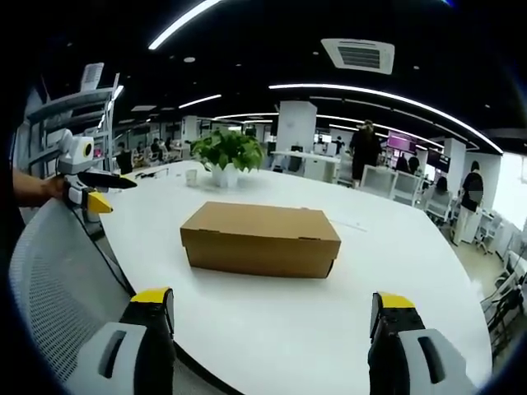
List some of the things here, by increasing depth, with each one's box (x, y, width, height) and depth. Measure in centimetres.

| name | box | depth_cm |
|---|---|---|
| brown cardboard box | [180, 202, 161, 76] | 29.3 |
| green potted plant | [191, 131, 73, 57] | 72.6 |
| white cup | [185, 170, 13, 17] | 85.3 |
| white office chair | [359, 165, 40, 34] | 184.5 |
| white office chair | [394, 171, 28, 36] | 197.1 |
| purple display screen | [387, 132, 29, 22] | 243.1 |
| white office chair | [338, 155, 15, 31] | 301.2 |
| white office chair | [143, 146, 9, 19] | 459.8 |
| white office chair | [270, 154, 18, 18] | 501.9 |

